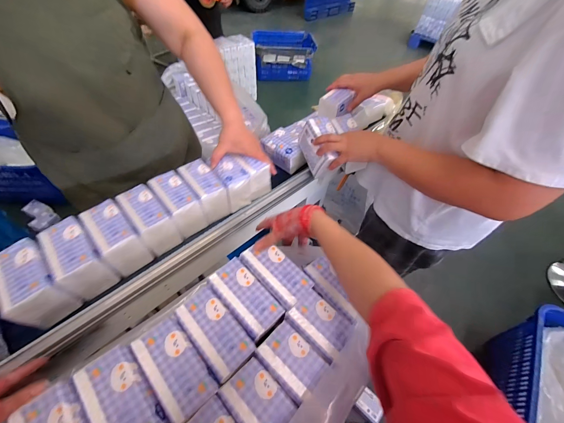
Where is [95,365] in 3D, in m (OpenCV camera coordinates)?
(-0.233, 0.193, 0.315)

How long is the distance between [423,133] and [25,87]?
744 mm

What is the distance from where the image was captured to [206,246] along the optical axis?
53.9cm

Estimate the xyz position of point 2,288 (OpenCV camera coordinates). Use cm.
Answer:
(-42.3, 11.6, 37.9)

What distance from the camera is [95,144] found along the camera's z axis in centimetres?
57.1

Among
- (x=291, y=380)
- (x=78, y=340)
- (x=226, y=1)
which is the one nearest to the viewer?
(x=291, y=380)

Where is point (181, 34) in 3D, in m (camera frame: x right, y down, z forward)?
(-0.221, -0.391, 0.553)

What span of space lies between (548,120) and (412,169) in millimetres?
187

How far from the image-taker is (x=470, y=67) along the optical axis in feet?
1.28

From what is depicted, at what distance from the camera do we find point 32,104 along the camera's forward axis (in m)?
0.48

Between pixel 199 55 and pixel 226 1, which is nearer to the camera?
pixel 199 55

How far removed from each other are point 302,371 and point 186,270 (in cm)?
31.3

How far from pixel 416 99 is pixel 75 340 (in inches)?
29.79

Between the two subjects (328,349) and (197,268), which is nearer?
(328,349)

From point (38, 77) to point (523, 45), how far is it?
76.9 centimetres

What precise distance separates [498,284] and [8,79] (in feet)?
7.25

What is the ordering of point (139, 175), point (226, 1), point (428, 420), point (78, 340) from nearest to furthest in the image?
point (428, 420) < point (78, 340) < point (139, 175) < point (226, 1)

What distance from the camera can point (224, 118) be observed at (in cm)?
57.6

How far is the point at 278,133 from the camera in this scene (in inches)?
28.29

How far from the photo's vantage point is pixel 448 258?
1606 millimetres

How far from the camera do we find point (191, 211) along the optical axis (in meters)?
0.51

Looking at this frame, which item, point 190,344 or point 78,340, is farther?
point 78,340

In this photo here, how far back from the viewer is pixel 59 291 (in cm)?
40.3
